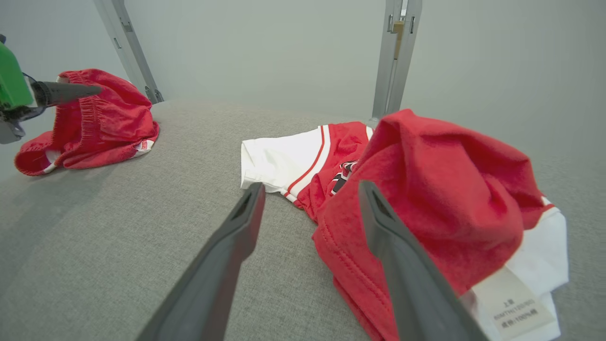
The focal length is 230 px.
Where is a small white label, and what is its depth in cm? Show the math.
Pixel: (518, 313)
Opposite edges: (490, 319), (531, 291)
Apparent span = sqrt((531 - 490)^2 + (319 - 291)^2) = 50 px
Actual span: about 2.7 cm
Distance = focal length * actual span / apparent span = 230 * 2.7 / 50 = 12.4 cm
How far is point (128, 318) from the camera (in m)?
0.18
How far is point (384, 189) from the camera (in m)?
0.14
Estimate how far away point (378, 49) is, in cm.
60.7
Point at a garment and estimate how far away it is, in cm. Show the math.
Pixel: (106, 129)
Opposite edges: (76, 71), (90, 167)
Apparent span = sqrt((90 - 76)^2 + (167 - 71)^2) = 97 px
Actual span: about 13.9 cm
Distance = focal length * actual span / apparent span = 230 * 13.9 / 97 = 33.0 cm
